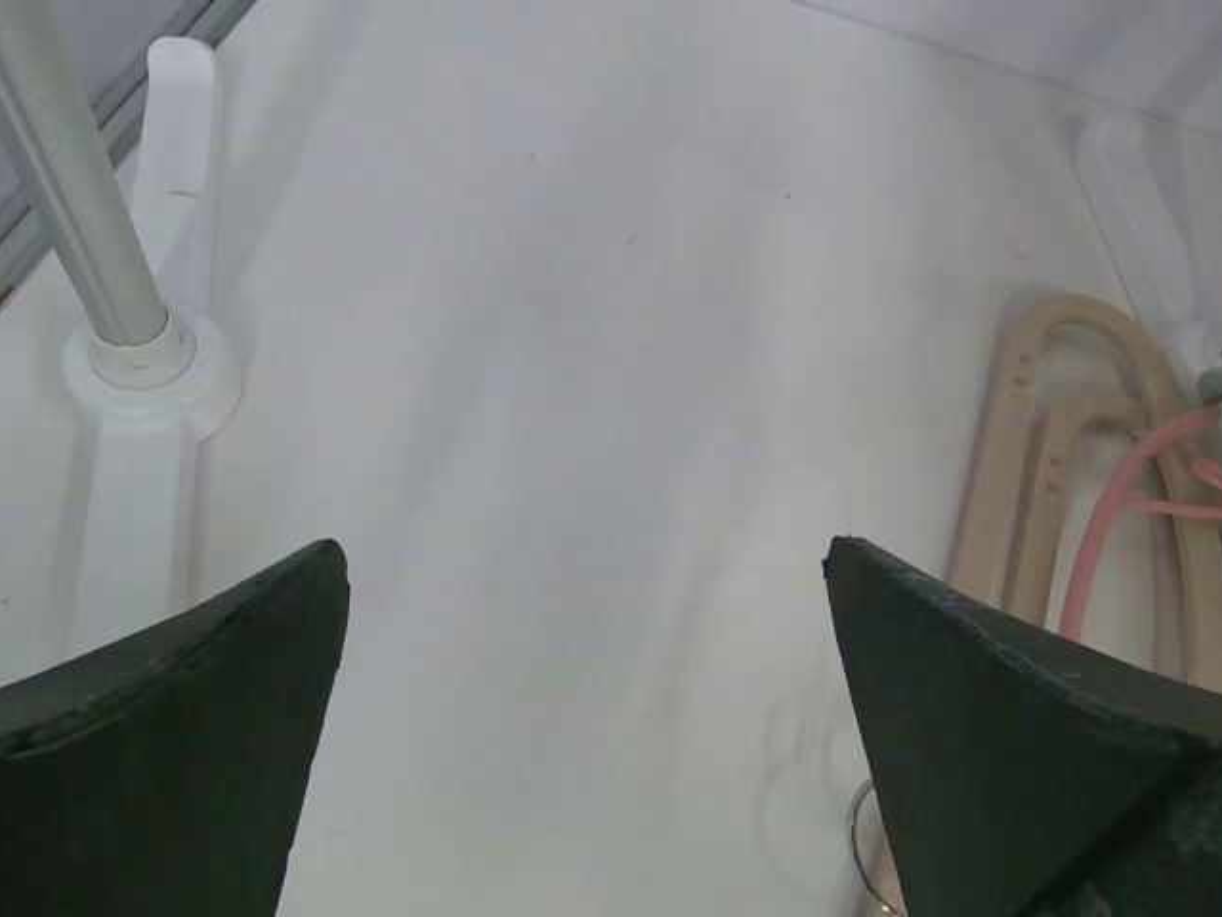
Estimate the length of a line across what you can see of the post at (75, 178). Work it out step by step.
Physical span ≈ 2.4 cm
Edges: (30, 199), (109, 164)
Span in pixels = √((109 - 30)² + (199 - 164)²) = 86 px
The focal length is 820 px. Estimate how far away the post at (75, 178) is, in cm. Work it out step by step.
Depth = focal length · physical span / span in pixels = 820 · 2.4 / 86 = 22.9 cm
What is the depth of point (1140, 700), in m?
0.07
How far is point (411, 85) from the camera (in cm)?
44.6
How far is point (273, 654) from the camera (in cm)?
11.5
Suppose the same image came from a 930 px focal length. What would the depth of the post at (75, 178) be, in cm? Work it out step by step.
Depth = focal length · physical span / span in pixels = 930 · 2.4 / 86 = 26.0 cm
